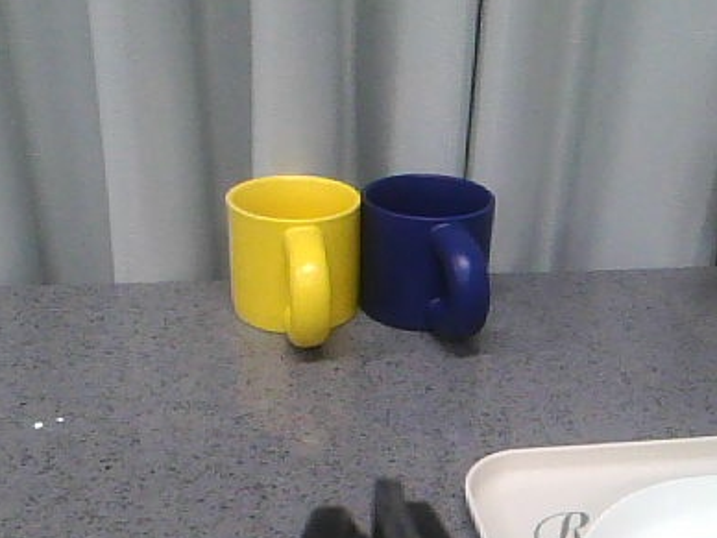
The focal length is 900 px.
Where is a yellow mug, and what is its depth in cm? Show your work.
Position in the image: (294, 222)
Edges: (231, 261), (359, 261)
Size in the image = 359 - 231 = 128 px
Real size: about 8.4 cm
Depth = focal length * real size / size in the image = 900 * 8.4 / 128 = 59.1 cm
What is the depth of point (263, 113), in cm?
61.8
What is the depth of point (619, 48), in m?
0.625
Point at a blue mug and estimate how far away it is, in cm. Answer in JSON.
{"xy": [425, 222], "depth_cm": 56.7}
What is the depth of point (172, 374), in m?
0.552
